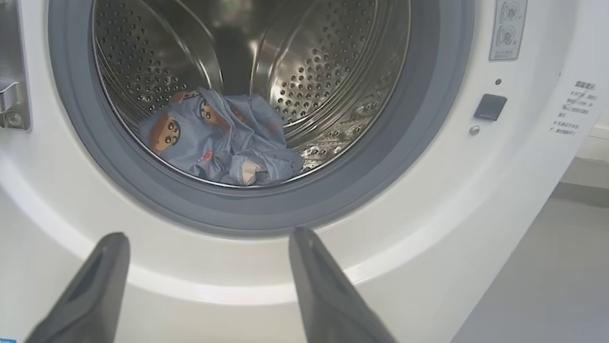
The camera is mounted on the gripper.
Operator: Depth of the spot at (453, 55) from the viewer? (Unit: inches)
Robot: 13.4 in.
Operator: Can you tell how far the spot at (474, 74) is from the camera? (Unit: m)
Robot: 0.357 m.
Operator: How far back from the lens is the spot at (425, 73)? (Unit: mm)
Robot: 356 mm.
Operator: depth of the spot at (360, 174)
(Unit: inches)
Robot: 15.5 in.
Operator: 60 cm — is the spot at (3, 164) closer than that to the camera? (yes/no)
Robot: Yes.
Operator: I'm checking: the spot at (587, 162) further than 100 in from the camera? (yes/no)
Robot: No.
